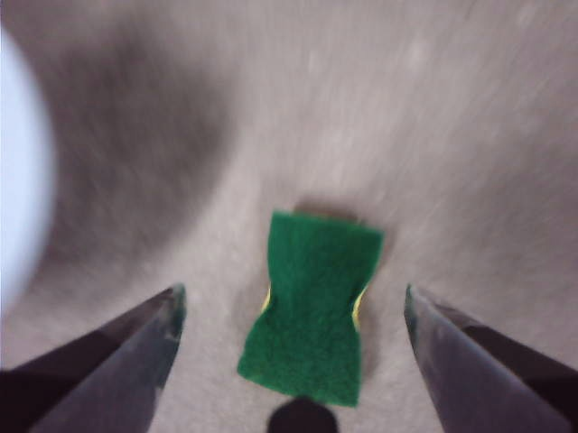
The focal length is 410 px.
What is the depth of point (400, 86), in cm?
29.2
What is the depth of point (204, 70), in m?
0.306
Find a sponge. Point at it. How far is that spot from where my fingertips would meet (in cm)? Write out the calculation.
Where the fingertips would meet: at (295, 293), depth ≈ 13.4 cm
Sponge: at (302, 345), depth ≈ 22.4 cm
Forward = object depth − fingertip depth = 22.4 − 13.4 = 9.0 cm
Right of the fingertips ≈ 0.3 cm
Down from the fingertips ≈ 4.5 cm
Distance = √(forward² + right² + down²) = √(9.0² + 0.3² + 4.5²) = 10.1 cm
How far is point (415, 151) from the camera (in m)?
0.279
